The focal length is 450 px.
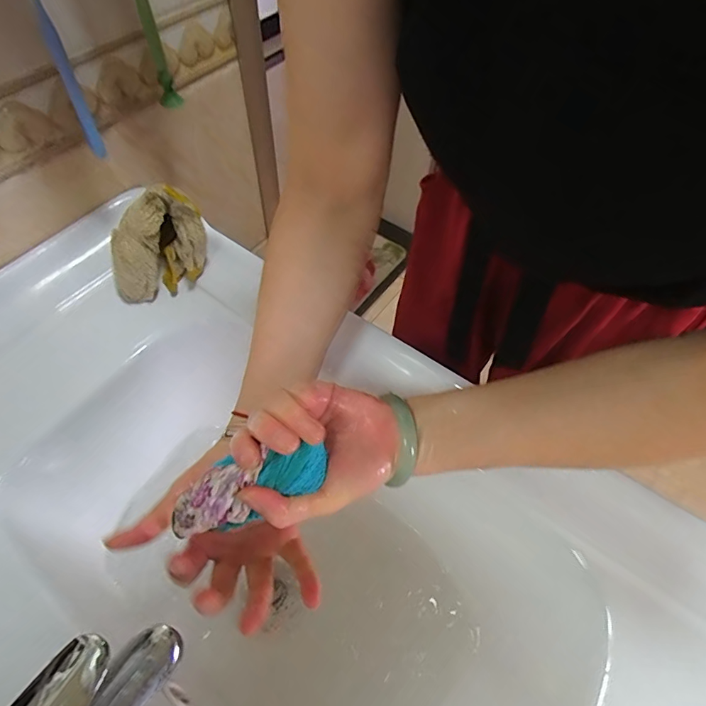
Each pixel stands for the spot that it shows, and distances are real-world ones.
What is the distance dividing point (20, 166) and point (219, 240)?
0.193m

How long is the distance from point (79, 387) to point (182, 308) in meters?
0.128

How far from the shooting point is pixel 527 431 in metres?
0.284

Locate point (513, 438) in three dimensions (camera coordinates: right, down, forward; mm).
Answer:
(102, 55, 286)

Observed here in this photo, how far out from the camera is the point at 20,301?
457 millimetres

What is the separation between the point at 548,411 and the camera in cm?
27.9

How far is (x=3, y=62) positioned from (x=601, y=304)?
562 mm

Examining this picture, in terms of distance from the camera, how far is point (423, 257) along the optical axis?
1.987ft

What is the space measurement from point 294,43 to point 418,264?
0.392m

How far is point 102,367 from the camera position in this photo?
1.472 feet

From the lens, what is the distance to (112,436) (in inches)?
17.20

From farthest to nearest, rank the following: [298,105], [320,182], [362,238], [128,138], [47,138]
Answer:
[128,138] → [47,138] → [362,238] → [320,182] → [298,105]

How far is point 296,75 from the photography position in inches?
10.55

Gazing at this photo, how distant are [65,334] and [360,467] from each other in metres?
0.359

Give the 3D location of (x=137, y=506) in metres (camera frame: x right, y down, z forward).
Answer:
(-0.219, 0.156, 0.449)

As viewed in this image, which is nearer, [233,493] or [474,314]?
[233,493]

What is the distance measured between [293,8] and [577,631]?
467mm

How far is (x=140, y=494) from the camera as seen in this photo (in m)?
0.451

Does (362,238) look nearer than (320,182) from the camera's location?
No

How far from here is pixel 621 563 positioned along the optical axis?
1.201ft

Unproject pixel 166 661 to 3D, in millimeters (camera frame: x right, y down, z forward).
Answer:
(-94, 156, 222)

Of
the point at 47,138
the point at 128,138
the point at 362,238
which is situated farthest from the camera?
the point at 128,138

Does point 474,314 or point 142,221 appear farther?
point 474,314
